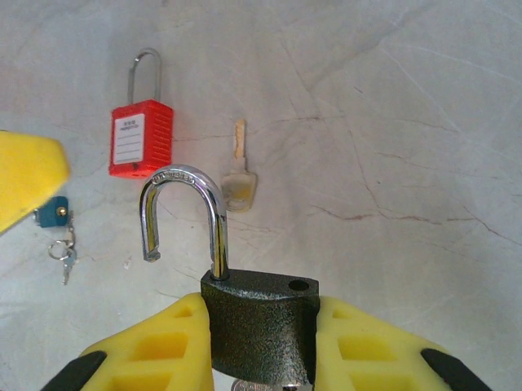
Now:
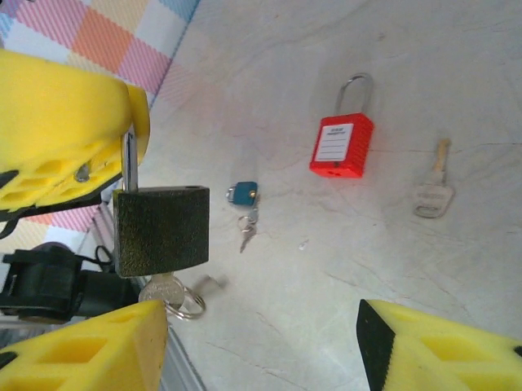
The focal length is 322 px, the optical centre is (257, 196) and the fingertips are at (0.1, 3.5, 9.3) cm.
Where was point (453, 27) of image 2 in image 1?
out of view
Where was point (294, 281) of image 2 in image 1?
[126, 307]
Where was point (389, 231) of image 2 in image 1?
[206, 232]
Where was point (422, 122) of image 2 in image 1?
[217, 102]
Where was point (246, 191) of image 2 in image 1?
[53, 209]
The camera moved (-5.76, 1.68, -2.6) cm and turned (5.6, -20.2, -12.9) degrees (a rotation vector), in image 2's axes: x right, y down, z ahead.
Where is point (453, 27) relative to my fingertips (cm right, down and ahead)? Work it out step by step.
Match in image 1: out of view, so can't triangulate
Estimated depth ≈ 22.4 cm
Right of the camera ≈ 13.8 cm
Down from the camera ≈ -12.0 cm
Offset = (right, down, depth) − fingertips = (13.8, -12.0, 22.4) − (0.1, 3.5, 9.3) = (13.7, -15.5, 13.1) cm
Between the fingers? no
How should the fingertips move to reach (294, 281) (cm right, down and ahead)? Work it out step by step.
Match in image 1: (126, 307)
Lens distortion: small
Without the rotation = (126, 307) rotated by (-5.6, 20.2, 12.9) degrees = (220, 314)
Parallax in x = 220 − 294 = -74 px
Pixels from centre = 220 − 257 = -37 px
Depth = (focal length × move right − pixels from centre × move ahead) / parallax = (322 × (-5.76) − (-37) × (-2.6)) / (-74) = (-1854.72 − 96.2) / (-74) = -1950.92 / (-74) = 26.4 cm
Right of the camera = (x − centre x) × depth / focal length = (294 − 257) × 26.4 / 322 = 3.0 cm
Down from the camera = (y − centre y) × depth / focal length = (281 − 196) × 26.4 / 322 = 7.0 cm
Offset = (right, down, depth) − fingertips = (3.0, 7.0, 26.4) − (0.1, 3.5, 9.3) = (2.9, 3.5, 17.1) cm
Between the fingers? no
